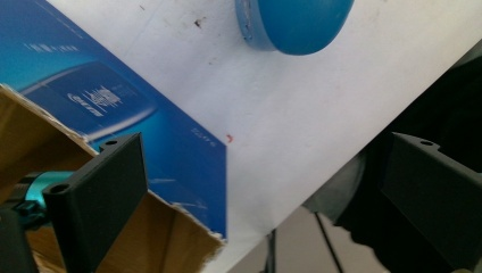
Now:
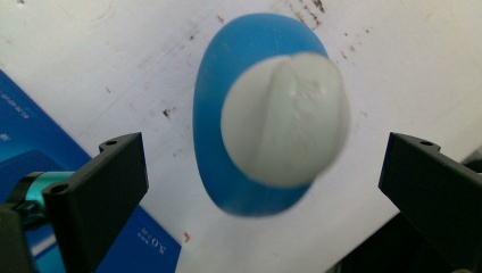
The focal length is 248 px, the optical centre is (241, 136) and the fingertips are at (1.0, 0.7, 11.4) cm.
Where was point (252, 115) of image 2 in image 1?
out of view
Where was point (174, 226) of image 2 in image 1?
[218, 130]
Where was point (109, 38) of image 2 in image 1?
out of view
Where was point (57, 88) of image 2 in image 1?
[96, 11]
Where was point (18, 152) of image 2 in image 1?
[83, 61]
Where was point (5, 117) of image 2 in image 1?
[66, 36]
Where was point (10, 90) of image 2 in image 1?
[60, 16]
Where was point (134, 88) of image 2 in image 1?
[165, 2]
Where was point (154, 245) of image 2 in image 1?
[205, 140]
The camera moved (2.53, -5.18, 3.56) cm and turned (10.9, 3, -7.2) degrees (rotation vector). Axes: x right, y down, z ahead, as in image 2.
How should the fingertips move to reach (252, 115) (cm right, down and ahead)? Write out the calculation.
Match in image 1: out of view, so can't triangulate
Estimated depth ≈ 11.1 cm
Right of the camera = (x − centre x) × depth / focal length = (252 − 241) × 11.1 / 248 = 0.5 cm
Down from the camera = (y − centre y) × depth / focal length = (115 − 136) × 11.1 / 248 = -0.9 cm
Offset = (right, down, depth) − fingertips = (0.5, -0.9, 11.1) − (1.0, 0.7, 11.4) = (-0.5, -1.6, -0.3) cm
Between the fingers? maybe
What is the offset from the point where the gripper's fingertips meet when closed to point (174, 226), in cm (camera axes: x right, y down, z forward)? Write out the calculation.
Match in image 1: (218, 130)
Lens distortion: small
Corrected for the turn = (218, 130) rotated by (-10.9, -3, 7.2) degrees = (202, 174)
Disparity in y = 174 − 226 = -52 px
Pixels from centre = 174 − 136 = 38 px
Depth = (focal length × move down − pixels from centre × move ahead) / disparity = (248 × (-5.18) − 38 × 3.56) / (-52) = (-1284.64 − 135.28) / (-52) = -1419.92 / (-52) = 27.3 cm
Right of the camera = (x − centre x) × depth / focal length = (174 − 241) × 27.3 / 248 = -7.4 cm
Down from the camera = (y − centre y) × depth / focal length = (226 − 136) × 27.3 / 248 = 9.9 cm
Offset = (right, down, depth) − fingertips = (-7.4, 9.9, 27.3) − (1.0, 0.7, 11.4) = (-8.4, 9.2, 15.9) cm
Between the fingers? no
